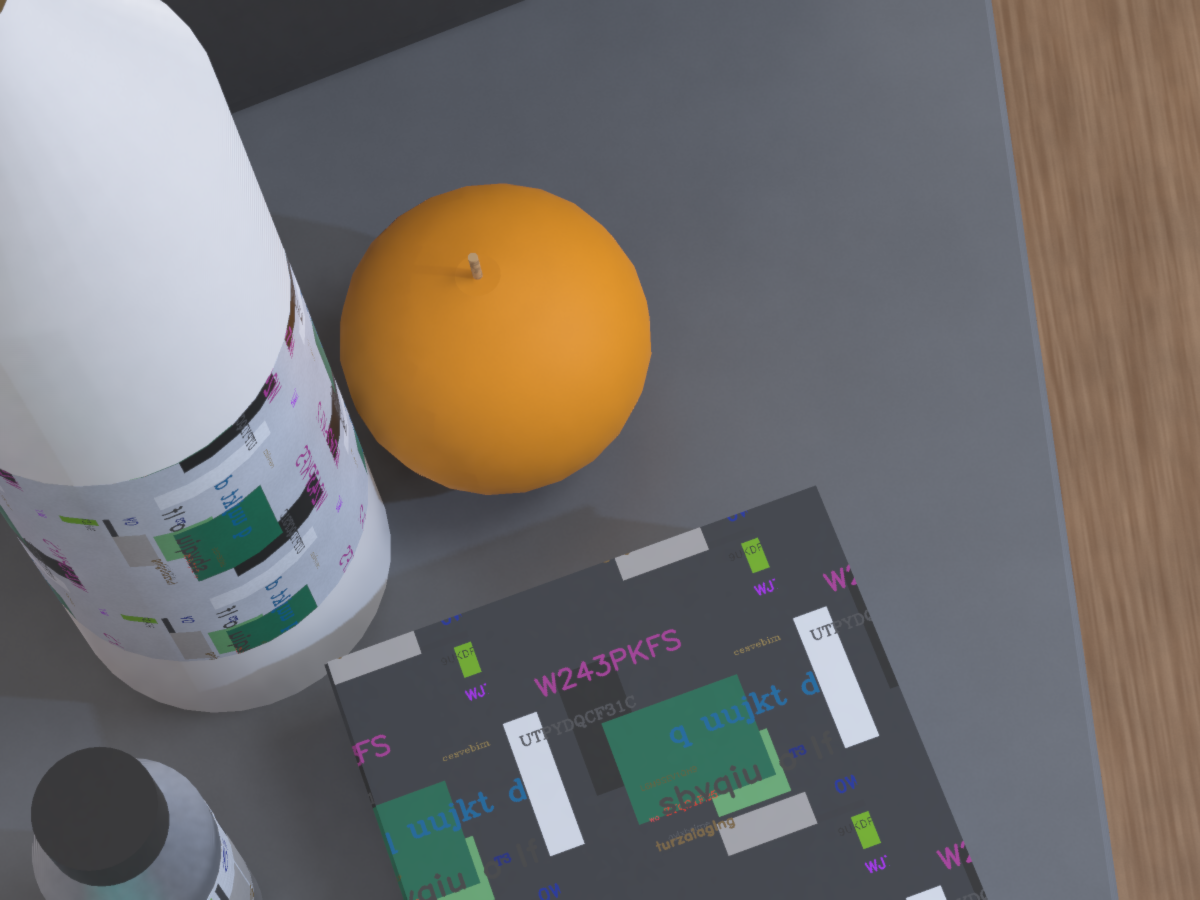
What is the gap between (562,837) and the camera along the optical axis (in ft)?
2.74

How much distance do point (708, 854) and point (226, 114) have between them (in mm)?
236

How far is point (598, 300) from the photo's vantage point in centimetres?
86.0

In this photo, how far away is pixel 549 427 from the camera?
0.86 meters

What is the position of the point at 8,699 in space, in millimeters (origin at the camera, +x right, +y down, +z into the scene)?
(-158, 67, 902)

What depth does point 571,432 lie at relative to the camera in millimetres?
864

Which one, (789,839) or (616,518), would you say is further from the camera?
(616,518)

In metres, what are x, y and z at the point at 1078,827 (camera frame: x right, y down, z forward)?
(0.122, 0.096, 0.861)

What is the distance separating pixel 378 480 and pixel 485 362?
0.08 meters

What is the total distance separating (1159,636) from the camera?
1.82 metres

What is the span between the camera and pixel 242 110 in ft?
3.17

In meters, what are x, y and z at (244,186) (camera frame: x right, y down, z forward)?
(-0.075, -0.056, 0.717)

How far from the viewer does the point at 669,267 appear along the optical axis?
0.94 meters

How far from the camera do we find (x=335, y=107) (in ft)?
3.17

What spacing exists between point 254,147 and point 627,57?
0.11 meters

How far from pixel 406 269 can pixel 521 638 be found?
0.10 metres

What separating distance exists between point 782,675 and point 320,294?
0.606ft

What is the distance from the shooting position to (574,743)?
2.771 feet

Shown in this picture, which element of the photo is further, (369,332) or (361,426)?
(361,426)

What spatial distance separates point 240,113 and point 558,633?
203mm
